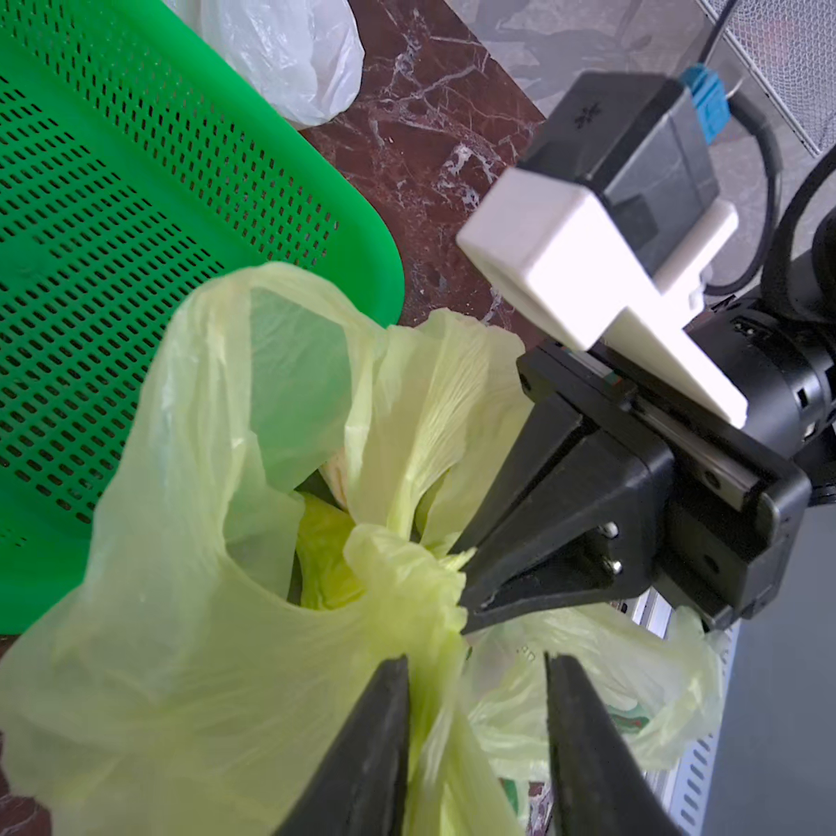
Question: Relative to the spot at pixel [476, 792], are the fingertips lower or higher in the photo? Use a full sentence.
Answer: In the photo, the fingertips appear higher than the spot at pixel [476, 792].

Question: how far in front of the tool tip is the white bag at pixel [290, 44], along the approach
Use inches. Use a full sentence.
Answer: The along-axis distance from the fingertips to the white bag at pixel [290, 44] works out to 11.8 inches.

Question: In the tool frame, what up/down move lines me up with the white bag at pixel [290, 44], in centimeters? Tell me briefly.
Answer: Go 15.0 centimeters up.

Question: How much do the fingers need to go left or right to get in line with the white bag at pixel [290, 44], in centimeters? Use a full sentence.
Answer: With respect to the gripper tips, the lateral displacement of the white bag at pixel [290, 44] is 12.0 centimeters left.

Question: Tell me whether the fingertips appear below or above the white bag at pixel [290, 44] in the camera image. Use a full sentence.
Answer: The fingertips appear below the white bag at pixel [290, 44] in the camera image.

